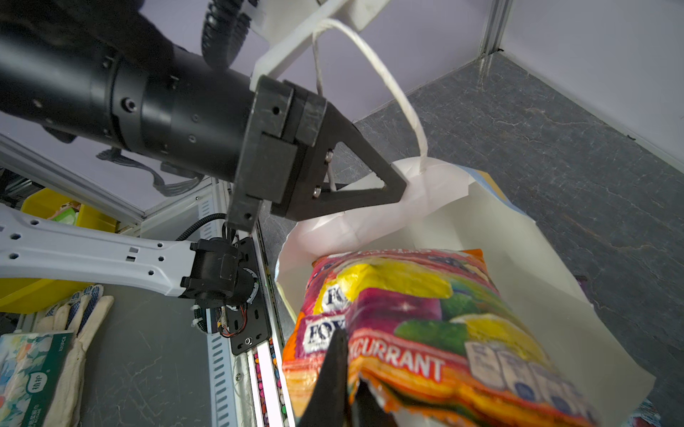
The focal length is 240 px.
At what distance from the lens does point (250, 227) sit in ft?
0.355

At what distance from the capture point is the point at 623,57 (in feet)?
1.376

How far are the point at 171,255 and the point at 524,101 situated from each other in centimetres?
70.9

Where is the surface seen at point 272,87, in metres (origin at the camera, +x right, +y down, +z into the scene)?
(-0.028, -0.045, 0.095)

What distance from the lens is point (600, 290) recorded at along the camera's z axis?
1.123 feet

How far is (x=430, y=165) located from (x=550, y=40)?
1.998 ft

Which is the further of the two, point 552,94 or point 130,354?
point 552,94

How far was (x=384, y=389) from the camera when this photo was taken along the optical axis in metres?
0.062

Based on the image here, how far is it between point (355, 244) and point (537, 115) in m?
0.554

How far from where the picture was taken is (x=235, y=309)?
432 millimetres

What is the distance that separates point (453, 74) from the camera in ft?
1.996

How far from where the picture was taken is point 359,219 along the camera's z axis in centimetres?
16.7

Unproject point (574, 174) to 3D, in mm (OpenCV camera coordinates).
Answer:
(410, -54, 426)

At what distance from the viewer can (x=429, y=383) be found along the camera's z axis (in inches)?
2.51

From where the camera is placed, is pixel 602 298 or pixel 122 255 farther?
pixel 602 298

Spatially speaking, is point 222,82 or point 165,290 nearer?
point 222,82

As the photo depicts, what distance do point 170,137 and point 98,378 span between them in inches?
23.37

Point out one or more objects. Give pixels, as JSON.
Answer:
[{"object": "tissue pack", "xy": [29, 372]}, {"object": "white cord handle", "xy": [389, 84]}]
